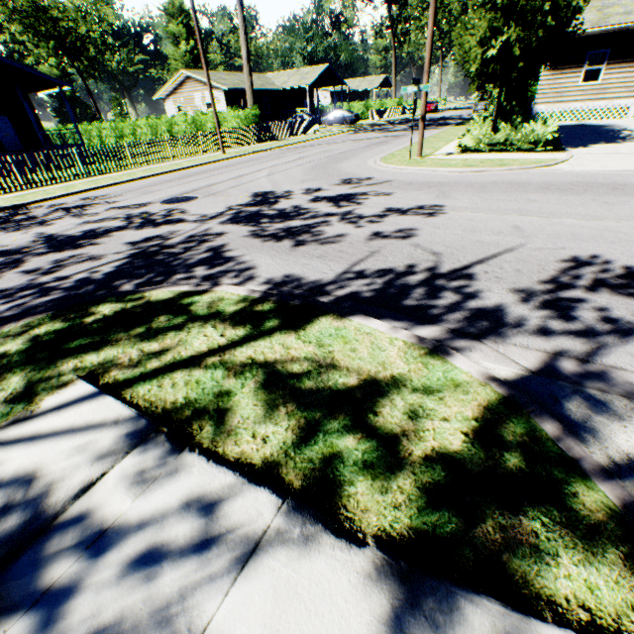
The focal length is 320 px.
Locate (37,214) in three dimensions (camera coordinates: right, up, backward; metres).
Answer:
(-8.28, 3.03, -9.38)

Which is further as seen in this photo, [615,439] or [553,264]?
[553,264]

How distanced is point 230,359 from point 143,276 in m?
2.90

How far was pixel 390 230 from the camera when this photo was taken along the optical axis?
19.5 ft

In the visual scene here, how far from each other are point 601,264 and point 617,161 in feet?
26.7

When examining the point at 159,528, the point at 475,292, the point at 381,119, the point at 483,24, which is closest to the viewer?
the point at 159,528

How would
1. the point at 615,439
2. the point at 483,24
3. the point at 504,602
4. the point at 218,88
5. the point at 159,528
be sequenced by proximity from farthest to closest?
1. the point at 218,88
2. the point at 483,24
3. the point at 615,439
4. the point at 159,528
5. the point at 504,602

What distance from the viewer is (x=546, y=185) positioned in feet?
25.4

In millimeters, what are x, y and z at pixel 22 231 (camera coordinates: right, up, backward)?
(-7285, 2118, -7836)

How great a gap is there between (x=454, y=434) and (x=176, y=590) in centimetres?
180

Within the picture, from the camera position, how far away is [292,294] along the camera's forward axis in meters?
4.16

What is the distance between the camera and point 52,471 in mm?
2141

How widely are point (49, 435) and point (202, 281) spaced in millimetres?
2662

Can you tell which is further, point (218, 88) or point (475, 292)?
point (218, 88)

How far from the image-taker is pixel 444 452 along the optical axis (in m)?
2.04

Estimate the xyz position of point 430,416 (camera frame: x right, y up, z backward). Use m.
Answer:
(0.82, -0.72, -2.28)

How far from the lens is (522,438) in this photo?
209 centimetres

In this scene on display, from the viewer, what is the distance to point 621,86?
1830 cm

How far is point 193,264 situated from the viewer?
5188 millimetres

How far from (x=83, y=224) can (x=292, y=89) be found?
48.1 m

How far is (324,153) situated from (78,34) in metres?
62.2

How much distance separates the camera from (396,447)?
2.10 meters

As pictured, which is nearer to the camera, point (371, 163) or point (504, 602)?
point (504, 602)
